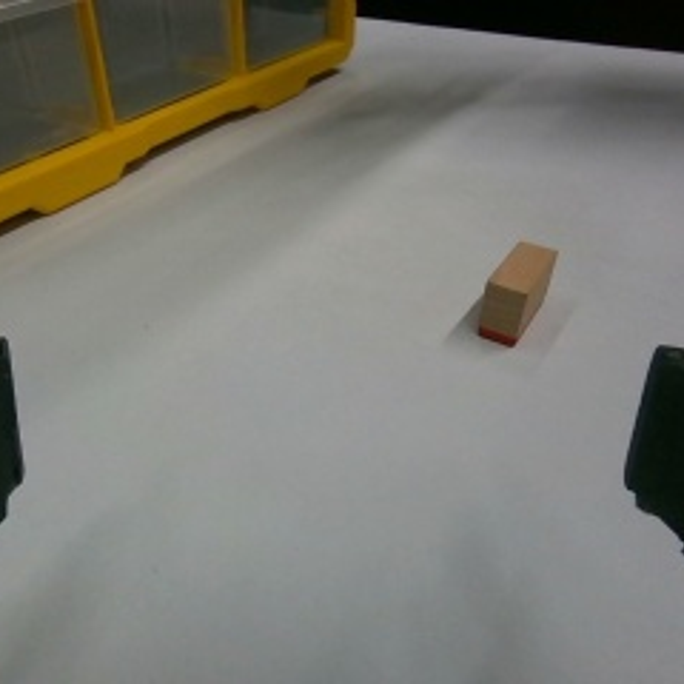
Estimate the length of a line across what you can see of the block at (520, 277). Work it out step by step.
True span ≈ 4.1 cm
Edges: (495, 341), (534, 243)
Apparent span = √((534 - 495)² + (341 - 243)²) = 105 px
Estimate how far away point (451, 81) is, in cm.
48.3
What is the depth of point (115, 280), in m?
0.276
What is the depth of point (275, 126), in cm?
41.6
